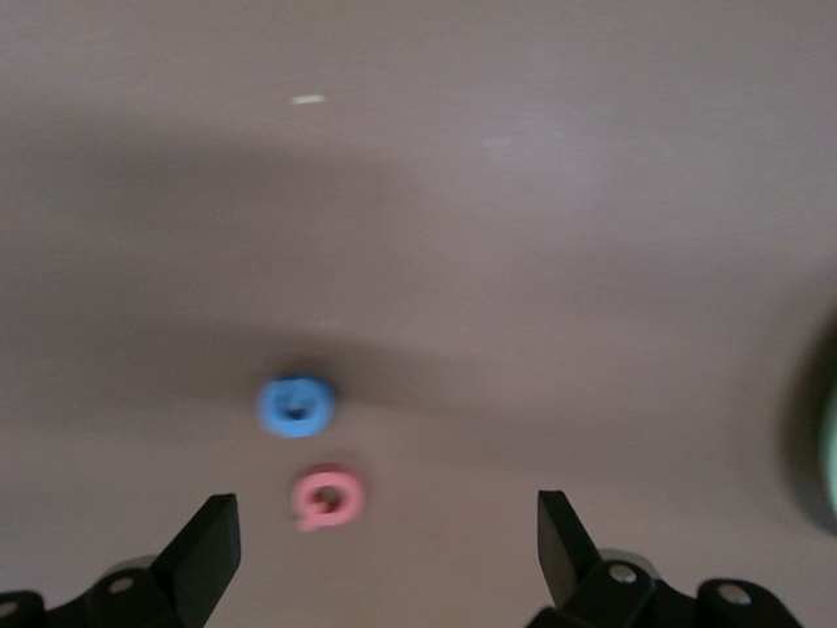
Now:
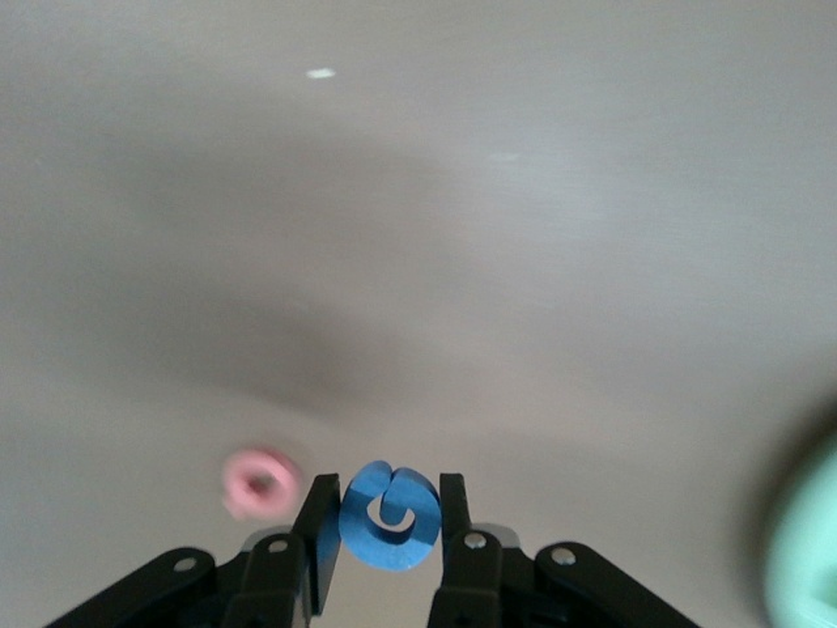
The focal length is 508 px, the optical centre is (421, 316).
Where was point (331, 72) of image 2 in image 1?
[317, 97]
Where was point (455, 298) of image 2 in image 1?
[476, 285]
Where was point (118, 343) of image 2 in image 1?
[166, 394]
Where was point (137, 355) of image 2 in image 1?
[187, 402]
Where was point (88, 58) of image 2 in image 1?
[82, 132]
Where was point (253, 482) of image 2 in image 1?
[319, 496]
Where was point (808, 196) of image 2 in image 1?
[794, 115]
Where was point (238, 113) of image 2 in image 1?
[235, 153]
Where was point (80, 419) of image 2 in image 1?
[146, 473]
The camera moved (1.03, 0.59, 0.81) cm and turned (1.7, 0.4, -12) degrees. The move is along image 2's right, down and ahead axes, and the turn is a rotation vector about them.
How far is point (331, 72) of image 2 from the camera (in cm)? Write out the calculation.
Same point in image 1: (317, 97)
Lens distortion: small
Corrected for the turn = (317, 97) rotated by (-1.7, -0.4, 12) degrees = (360, 97)
Shift in x = 360 − 331 = 29 px
Pixels from centre = 360 − 421 = -61 px
Depth = (focal length × move right − pixels from centre × move ahead) ÷ shift = (508 × 1.03 − (-61) × 0.81) ÷ 29 = (523.24 − (-49.41)) ÷ 29 = 572.65 ÷ 29 = 19.7 cm
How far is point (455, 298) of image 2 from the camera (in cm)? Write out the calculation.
Same point in image 1: (476, 285)
Lens distortion: small
Corrected for the turn = (476, 285) rotated by (-1.7, -0.4, 12) degrees = (476, 312)
Shift in x = 476 − 455 = 21 px
Pixels from centre = 476 − 421 = 55 px
Depth = (focal length × move right − pixels from centre × move ahead) ÷ shift = (508 × 1.03 − 55 × 0.81) ÷ 21 = (523.24 − 44.55) ÷ 21 = 478.69 ÷ 21 = 22.8 cm
